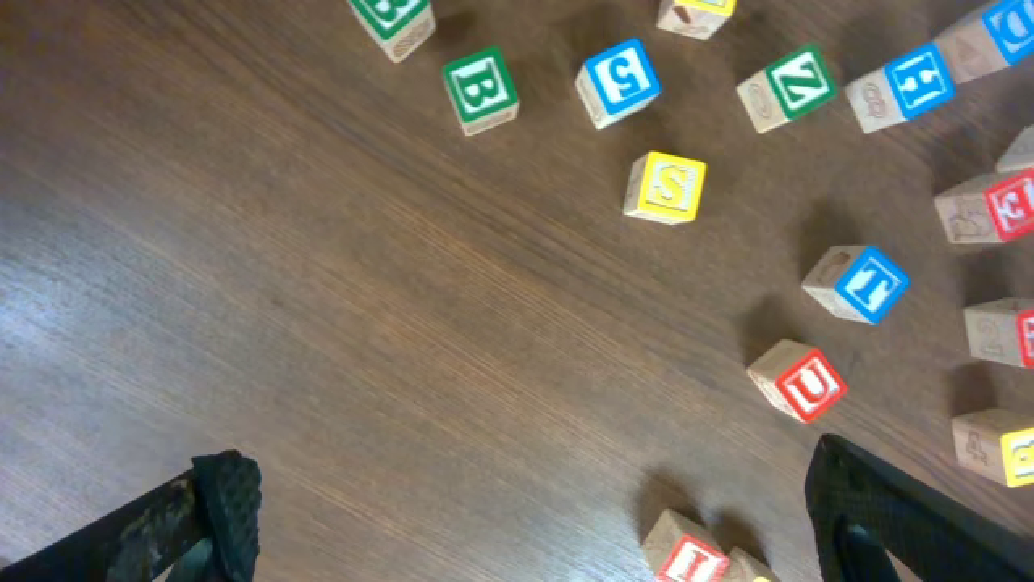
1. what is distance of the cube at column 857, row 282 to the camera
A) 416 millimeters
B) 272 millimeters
B
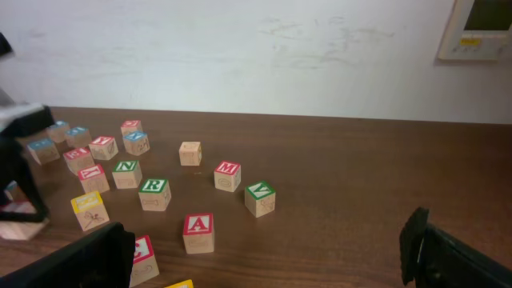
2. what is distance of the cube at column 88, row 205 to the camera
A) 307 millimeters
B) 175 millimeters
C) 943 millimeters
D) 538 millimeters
A
